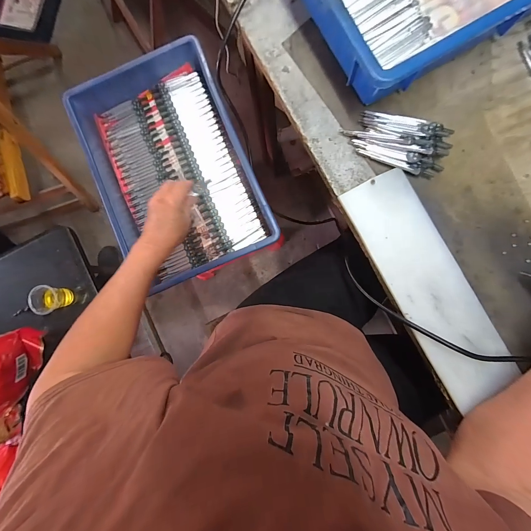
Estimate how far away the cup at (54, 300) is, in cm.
49.8
